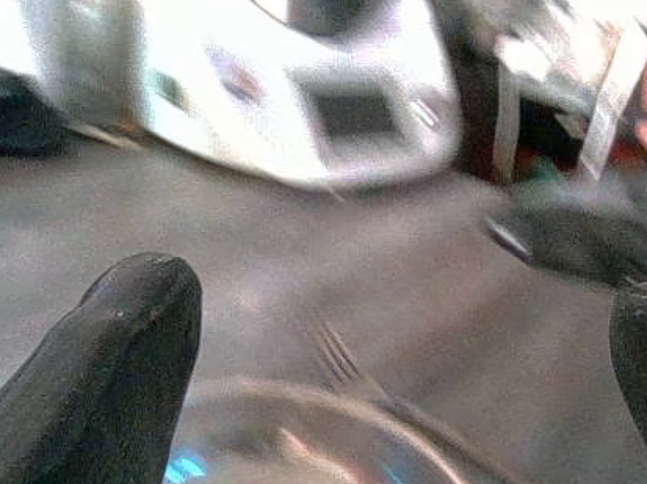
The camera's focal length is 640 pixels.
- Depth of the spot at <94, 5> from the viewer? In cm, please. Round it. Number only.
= 63
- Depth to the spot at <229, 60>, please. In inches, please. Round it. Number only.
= 21
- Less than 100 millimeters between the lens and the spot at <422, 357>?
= no
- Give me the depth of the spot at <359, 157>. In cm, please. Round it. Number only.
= 56
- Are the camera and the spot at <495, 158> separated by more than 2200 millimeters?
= no
